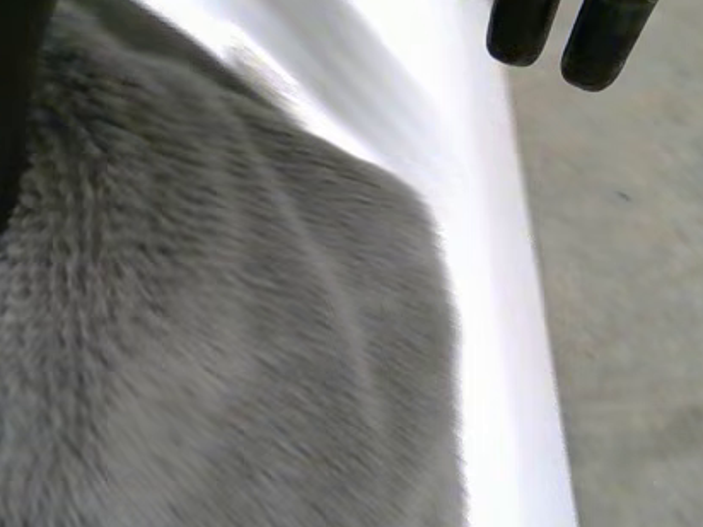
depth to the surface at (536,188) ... 76.0 centimetres
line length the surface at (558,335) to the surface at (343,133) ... 36.8 centimetres
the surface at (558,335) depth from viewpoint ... 69.6 centimetres
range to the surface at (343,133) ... 44.3 centimetres
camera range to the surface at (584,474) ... 64.3 centimetres
